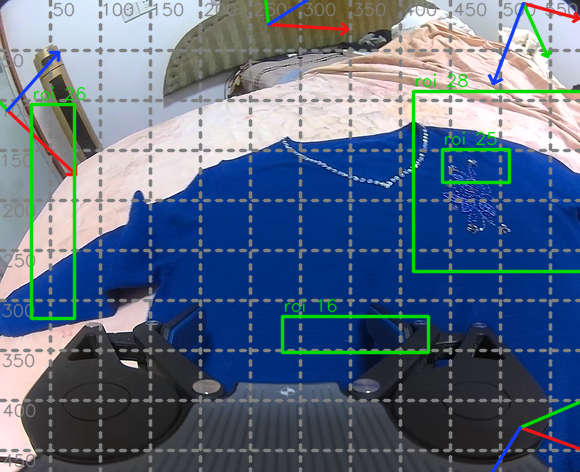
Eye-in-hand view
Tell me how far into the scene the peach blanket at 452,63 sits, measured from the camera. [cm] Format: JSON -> {"result_cm": 45.8}
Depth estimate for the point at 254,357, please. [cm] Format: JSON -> {"result_cm": 15.0}
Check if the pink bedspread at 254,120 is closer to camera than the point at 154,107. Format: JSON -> {"result": true}
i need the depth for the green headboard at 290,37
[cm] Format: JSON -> {"result_cm": 112.5}
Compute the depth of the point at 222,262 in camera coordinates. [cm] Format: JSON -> {"result_cm": 20.5}
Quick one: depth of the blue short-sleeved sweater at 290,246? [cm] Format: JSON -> {"result_cm": 19.7}
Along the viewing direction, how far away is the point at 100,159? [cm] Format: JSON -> {"result_cm": 51.0}
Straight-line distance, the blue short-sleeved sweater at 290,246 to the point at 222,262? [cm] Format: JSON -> {"result_cm": 5.4}
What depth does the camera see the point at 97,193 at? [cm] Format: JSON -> {"result_cm": 36.8}
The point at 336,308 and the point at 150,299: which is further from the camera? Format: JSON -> {"result": "point at 150,299"}
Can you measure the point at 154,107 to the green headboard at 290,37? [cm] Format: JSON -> {"result_cm": 78.9}
